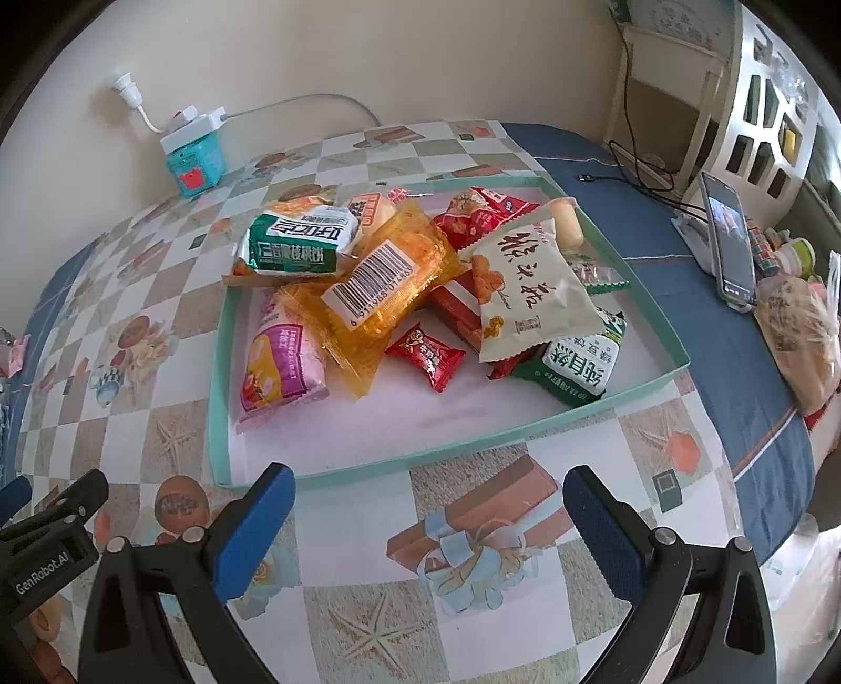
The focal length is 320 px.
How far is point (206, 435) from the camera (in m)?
0.177
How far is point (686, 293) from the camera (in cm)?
23.6
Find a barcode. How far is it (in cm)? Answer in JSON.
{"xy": [383, 284], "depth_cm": 16.1}
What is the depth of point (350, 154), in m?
0.373
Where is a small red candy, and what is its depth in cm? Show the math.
Location: (426, 357)
Opposite edges: (399, 338), (454, 373)
Span in the image = √((454 - 399)² + (373 - 338)²) = 65 px
Real span ≈ 3.8 cm
Depth = focal length · real span / span in the image = 320 · 3.8 / 65 = 18.7 cm
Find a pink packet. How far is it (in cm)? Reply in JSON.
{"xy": [279, 363], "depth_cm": 15.4}
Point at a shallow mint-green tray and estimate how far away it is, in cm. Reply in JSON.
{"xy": [420, 455], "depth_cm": 14.7}
